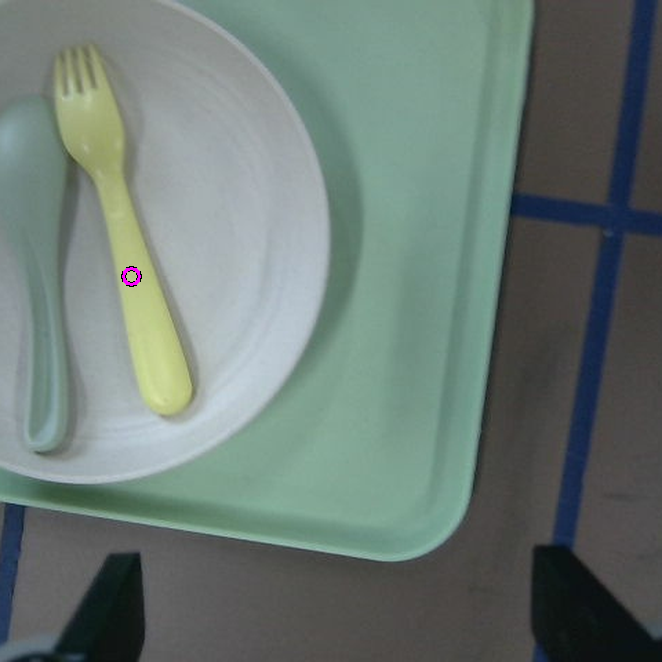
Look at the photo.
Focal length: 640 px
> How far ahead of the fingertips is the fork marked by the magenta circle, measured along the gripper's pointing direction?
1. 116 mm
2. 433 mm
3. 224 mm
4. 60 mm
1. 116 mm
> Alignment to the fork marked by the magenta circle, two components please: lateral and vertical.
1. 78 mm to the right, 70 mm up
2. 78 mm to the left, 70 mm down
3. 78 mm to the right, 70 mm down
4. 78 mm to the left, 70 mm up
4. 78 mm to the left, 70 mm up
